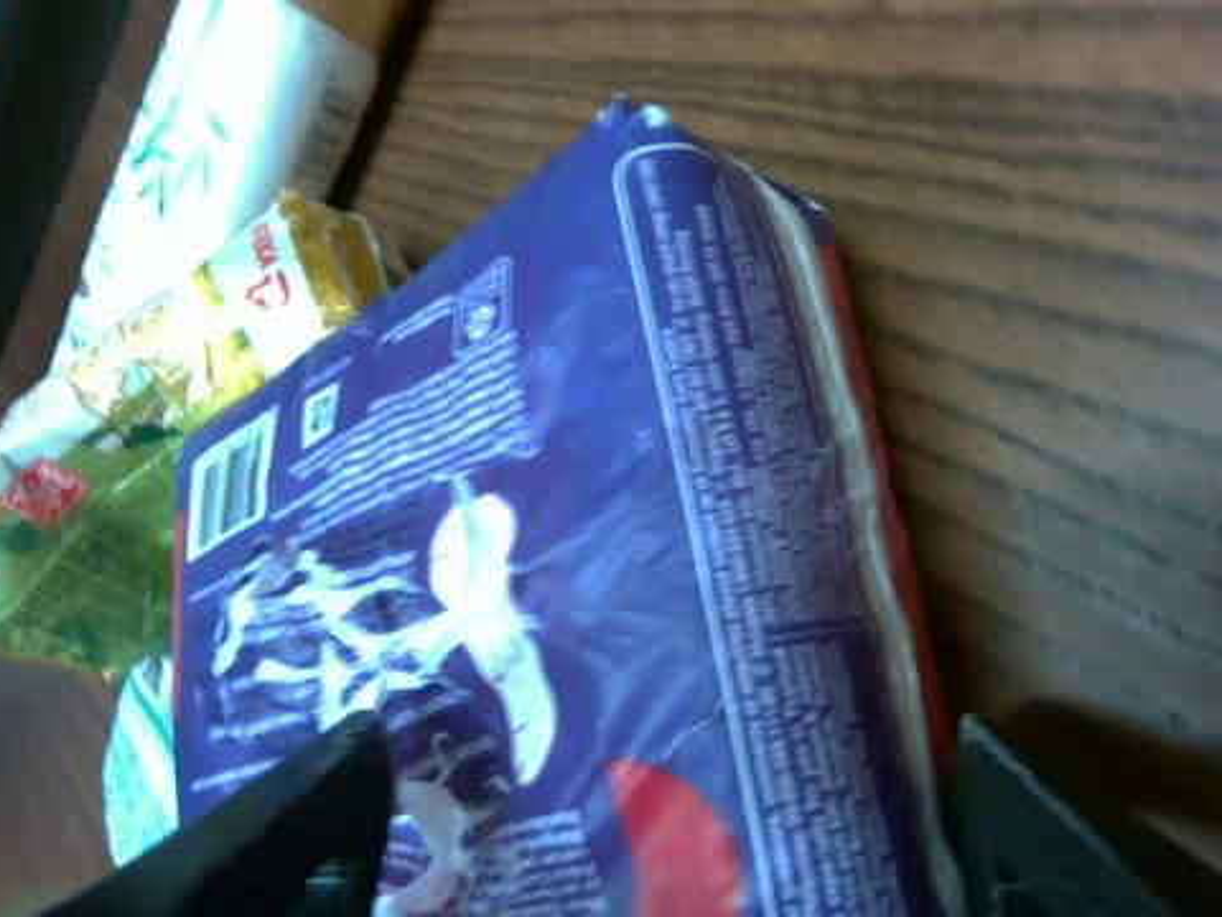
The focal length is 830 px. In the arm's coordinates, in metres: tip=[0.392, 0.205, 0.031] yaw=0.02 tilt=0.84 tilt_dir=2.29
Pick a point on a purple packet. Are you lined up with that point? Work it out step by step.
Purple packet: pixel (574, 485)
Where the gripper would land, going straight down: (662, 758)
Gap right in the picture: about 0.001 m
Gap up in the picture: about 0.029 m
Picture right, in the arm's axes = (cos(yaw), sin(yaw)) = (cos(0.02), sin(0.02)) = (1.000, 0.020)
Picture up, in the arm's axes = (-sin(yaw), cos(yaw)) = (-0.020, 1.000)
Move = gap right * picture right + gap up * picture up = 0.001 * (1.000, 0.020) + 0.029 * (-0.020, 1.000) = (0.000, 0.029) m
Target = tip + move = (0.392, 0.205) + (0.000, 0.029) = (0.392, 0.234) m
Length of the move = sqrt(0.000^2 + 0.029^2) = 0.029 m
Lined up (within 0.02 m)? 0.029 >= 0.02, so no
